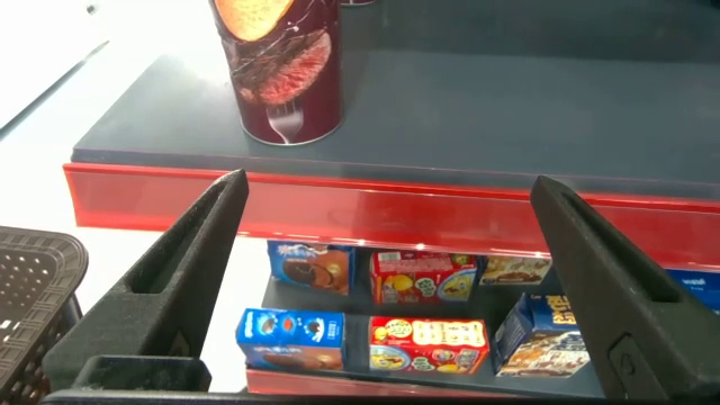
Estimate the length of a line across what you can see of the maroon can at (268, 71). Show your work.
Physical size ≈ 6.1 cm
Opposite edges: (230, 73), (339, 70)
Size in the image = sqrt((339 - 230)^2 + (73 - 70)^2) = 109 px
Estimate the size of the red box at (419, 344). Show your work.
Physical size ≈ 15.5 cm
Opposite edges: (371, 343), (489, 347)
Size in the image = sqrt((489 - 371)^2 + (347 - 343)^2) = 118 px
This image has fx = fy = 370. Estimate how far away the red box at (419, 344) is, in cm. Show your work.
Distance = focal length * physical size / size in the image = 370 * 15.5 / 118 = 48.6 cm
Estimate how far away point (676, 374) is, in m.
0.066
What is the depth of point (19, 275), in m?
0.269
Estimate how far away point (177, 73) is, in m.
0.286
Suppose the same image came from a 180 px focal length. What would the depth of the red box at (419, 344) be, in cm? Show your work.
Distance = focal length * physical size / size in the image = 180 * 15.5 / 118 = 23.6 cm
